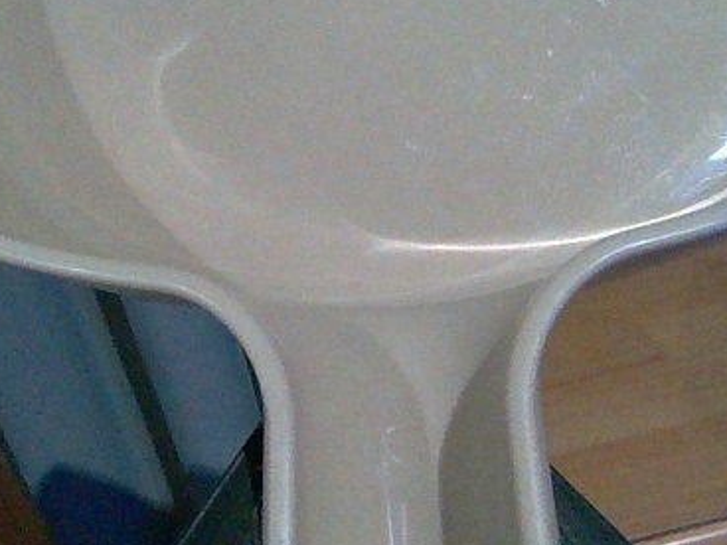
The distance between the camera and the dustpan at pixel (338, 54) comes out to 16.8 cm.
A straight line from the point at (421, 437) to the dustpan at pixel (338, 54) would be 10.3 cm long.
Relative to the camera, the point at (714, 478) sits at a depth of 48.6 cm.
The point at (421, 437) appears at a camera distance of 8.8 cm.
The point at (72, 133) and the point at (54, 164) sit about 0.9 cm from each other.
